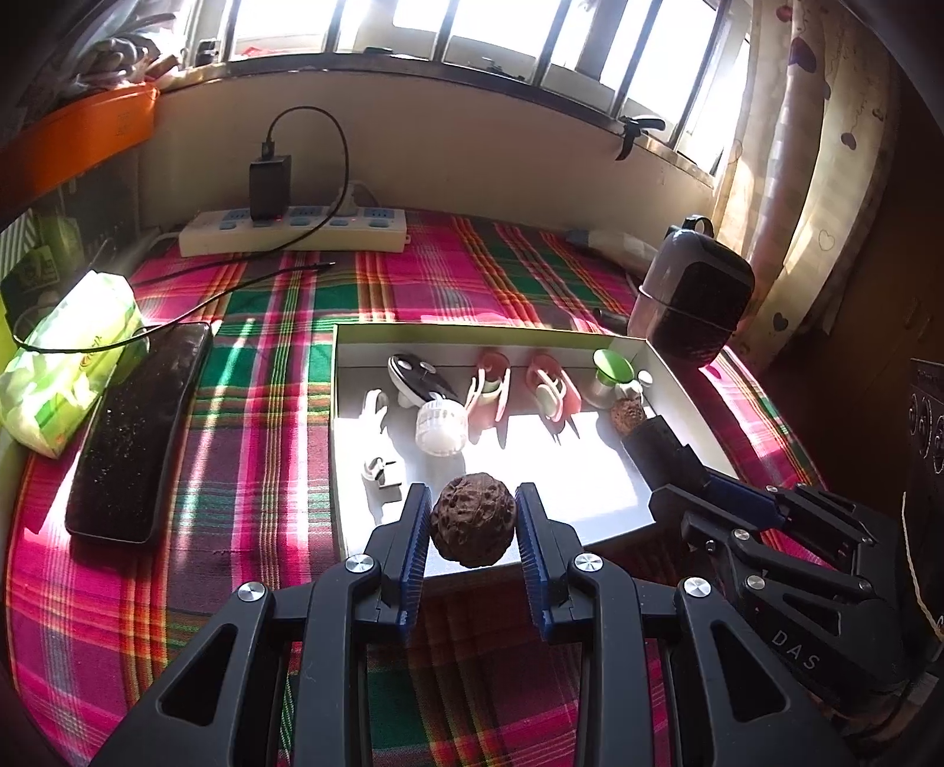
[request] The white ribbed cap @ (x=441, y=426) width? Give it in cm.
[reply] About 2.7 cm
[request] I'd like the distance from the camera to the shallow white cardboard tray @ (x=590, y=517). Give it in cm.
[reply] About 19.3 cm
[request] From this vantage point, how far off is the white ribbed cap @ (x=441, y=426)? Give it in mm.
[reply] About 181 mm
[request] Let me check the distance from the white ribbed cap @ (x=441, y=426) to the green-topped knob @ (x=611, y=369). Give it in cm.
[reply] About 13.3 cm
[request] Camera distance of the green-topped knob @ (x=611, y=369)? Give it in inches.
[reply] About 9.5 in
